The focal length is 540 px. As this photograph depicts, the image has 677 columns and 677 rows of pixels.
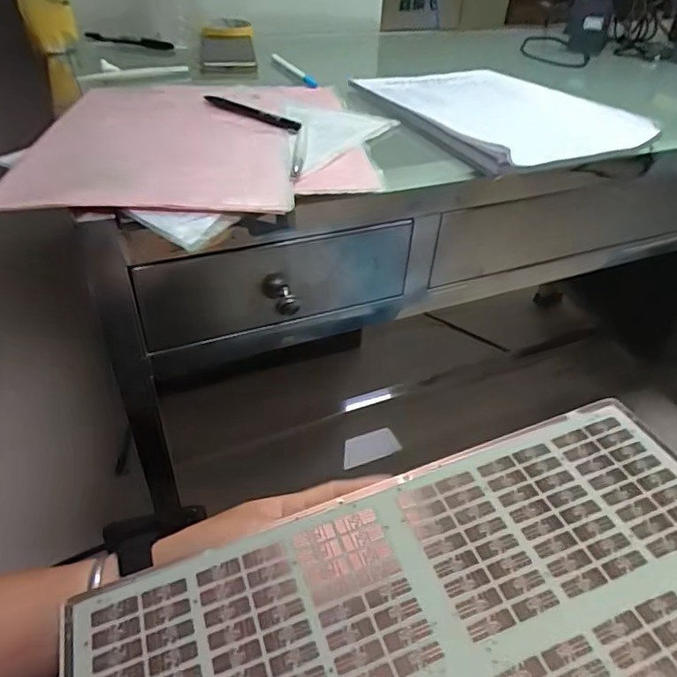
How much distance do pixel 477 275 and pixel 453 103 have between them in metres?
0.239

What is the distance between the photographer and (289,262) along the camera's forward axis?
475 millimetres

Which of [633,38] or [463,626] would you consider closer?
[463,626]

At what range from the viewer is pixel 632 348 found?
130.4cm

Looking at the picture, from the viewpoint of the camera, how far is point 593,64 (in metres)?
0.890

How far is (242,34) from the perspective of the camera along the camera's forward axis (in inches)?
31.73

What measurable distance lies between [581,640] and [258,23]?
0.901 m

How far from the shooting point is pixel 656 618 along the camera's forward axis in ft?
0.934

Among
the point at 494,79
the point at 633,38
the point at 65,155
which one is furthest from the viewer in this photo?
the point at 633,38

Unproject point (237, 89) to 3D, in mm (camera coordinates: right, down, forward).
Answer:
(-116, -286, 626)

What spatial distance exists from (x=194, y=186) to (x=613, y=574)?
0.374m

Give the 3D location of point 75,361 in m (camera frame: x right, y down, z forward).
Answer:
(-0.507, 0.043, 1.049)

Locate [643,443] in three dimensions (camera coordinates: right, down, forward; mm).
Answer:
(208, 71, 371)

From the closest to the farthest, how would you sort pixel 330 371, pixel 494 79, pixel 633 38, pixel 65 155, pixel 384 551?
pixel 384 551 → pixel 65 155 → pixel 494 79 → pixel 633 38 → pixel 330 371

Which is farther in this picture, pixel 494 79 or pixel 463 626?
pixel 494 79

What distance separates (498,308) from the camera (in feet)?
5.647

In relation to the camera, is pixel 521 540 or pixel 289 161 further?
pixel 289 161

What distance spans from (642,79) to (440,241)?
2.196ft

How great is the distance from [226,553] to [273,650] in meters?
0.063

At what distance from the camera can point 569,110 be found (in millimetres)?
624

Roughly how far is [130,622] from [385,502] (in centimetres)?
16.1

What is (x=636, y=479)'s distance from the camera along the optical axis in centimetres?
34.9

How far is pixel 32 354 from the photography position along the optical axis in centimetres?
104.8
